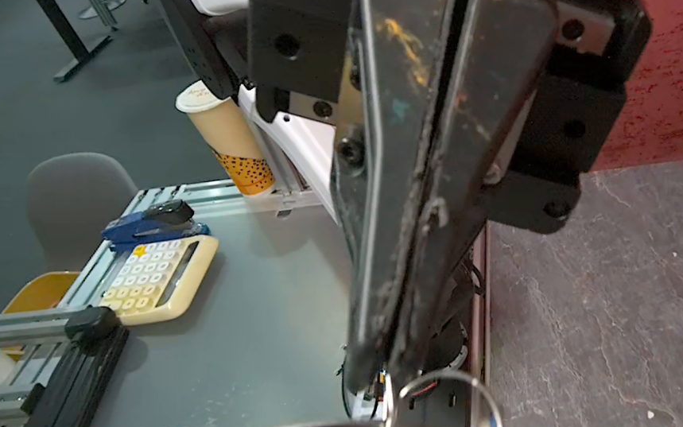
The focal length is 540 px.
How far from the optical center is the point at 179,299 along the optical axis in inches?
29.32

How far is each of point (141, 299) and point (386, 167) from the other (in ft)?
2.374

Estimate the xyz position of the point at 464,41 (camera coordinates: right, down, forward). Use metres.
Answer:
(0.025, -0.032, 0.104)

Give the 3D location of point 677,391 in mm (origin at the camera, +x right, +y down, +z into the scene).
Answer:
(311, 157, 447)

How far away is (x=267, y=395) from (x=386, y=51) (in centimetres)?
56.5

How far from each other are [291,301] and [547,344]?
0.321m

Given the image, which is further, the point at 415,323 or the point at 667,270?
the point at 667,270

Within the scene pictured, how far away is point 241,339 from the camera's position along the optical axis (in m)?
0.689

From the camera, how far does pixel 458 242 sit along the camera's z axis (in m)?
0.092

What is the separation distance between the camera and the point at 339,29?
0.138m

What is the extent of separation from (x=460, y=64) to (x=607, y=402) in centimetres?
47.2

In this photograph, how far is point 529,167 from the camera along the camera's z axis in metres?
0.148

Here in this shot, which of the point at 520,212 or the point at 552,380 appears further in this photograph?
the point at 552,380

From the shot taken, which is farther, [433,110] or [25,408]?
[25,408]

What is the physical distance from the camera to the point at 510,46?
10.4cm

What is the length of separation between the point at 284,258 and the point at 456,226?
68.6 cm

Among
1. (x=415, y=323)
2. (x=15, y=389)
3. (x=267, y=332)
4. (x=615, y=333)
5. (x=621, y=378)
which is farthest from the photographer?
(x=15, y=389)

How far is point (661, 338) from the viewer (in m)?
0.486

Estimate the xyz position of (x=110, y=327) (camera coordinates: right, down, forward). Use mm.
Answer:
(-264, 127, 746)

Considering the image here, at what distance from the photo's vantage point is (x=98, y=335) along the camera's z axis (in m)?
0.741

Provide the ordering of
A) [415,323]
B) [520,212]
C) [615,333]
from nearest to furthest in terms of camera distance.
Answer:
[415,323]
[520,212]
[615,333]

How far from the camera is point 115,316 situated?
0.758 metres

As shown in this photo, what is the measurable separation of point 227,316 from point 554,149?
2.056 feet
